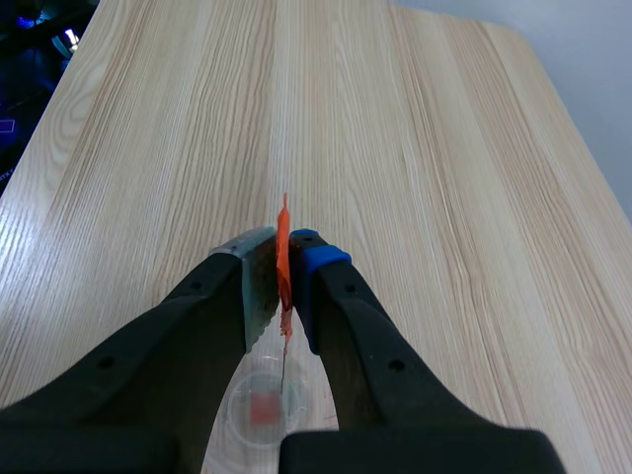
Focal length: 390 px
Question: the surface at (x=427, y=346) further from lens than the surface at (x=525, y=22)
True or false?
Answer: false

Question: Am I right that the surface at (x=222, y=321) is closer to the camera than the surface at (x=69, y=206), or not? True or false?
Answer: true

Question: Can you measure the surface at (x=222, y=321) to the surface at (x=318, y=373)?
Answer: 194 mm

